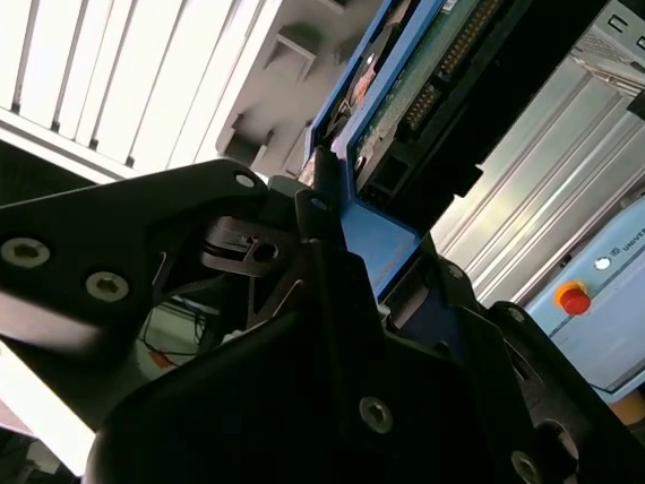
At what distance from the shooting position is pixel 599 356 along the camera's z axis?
561mm

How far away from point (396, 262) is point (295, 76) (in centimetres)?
32.0

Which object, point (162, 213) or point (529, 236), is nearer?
point (162, 213)

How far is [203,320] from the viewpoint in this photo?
1.435 meters

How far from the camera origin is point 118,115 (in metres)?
0.452

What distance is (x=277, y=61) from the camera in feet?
1.332

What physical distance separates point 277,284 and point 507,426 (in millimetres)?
56

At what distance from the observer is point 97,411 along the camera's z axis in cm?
6.6

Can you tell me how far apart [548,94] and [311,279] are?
42.2 centimetres

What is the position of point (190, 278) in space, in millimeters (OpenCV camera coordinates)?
(-30, 8, 105)

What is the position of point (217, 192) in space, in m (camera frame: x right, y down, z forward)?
(-0.024, -0.011, 0.103)

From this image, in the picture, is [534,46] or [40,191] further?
[40,191]

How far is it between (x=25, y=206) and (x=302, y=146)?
38.0cm

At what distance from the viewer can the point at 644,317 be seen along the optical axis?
527mm

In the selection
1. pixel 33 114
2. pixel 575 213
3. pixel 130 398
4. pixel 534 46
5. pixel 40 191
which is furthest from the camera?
pixel 40 191

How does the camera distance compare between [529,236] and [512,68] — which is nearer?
[512,68]

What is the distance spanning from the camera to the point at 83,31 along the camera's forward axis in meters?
0.409

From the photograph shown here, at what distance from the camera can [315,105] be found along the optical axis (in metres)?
0.427

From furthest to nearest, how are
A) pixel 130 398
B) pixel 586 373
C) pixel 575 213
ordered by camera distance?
pixel 586 373 > pixel 575 213 > pixel 130 398

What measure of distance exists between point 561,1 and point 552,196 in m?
0.417

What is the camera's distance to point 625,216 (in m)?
0.446

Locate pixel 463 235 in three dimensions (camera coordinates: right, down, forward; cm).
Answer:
(16.1, -0.7, 51.0)
